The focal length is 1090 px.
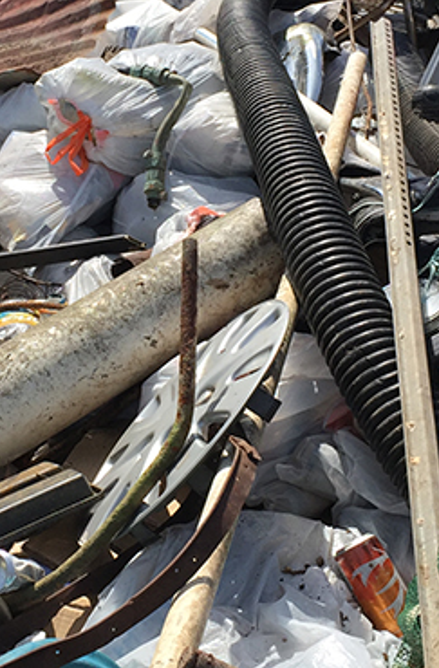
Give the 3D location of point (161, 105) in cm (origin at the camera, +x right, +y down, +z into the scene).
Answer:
(-20, -81, 382)

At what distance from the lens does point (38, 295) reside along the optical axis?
3502 millimetres

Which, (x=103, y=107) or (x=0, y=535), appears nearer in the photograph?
(x=0, y=535)

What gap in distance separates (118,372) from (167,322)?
19 centimetres

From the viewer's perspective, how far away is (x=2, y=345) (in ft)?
9.54

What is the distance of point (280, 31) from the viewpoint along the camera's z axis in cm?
468

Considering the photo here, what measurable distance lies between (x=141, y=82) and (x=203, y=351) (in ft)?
4.44

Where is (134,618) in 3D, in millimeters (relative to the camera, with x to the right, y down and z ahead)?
(-164, 543, 2140)

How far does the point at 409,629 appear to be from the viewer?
2.19 meters

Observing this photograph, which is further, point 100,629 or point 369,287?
point 369,287

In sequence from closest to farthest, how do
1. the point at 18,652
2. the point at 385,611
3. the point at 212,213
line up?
the point at 18,652
the point at 385,611
the point at 212,213

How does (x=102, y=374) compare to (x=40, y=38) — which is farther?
(x=40, y=38)

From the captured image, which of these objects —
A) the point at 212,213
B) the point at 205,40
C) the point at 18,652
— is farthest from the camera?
the point at 205,40

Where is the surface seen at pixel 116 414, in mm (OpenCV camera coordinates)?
(-281, 216, 2988)

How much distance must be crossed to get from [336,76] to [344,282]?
1.77m

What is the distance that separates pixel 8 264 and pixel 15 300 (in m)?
0.12

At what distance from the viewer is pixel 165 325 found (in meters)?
2.91

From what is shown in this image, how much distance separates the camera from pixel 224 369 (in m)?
2.73

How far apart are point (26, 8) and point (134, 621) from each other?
134 inches

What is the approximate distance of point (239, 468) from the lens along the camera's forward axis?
2403mm

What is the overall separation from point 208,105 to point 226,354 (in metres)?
1.33

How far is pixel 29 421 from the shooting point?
278cm

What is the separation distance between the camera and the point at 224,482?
2.33 m
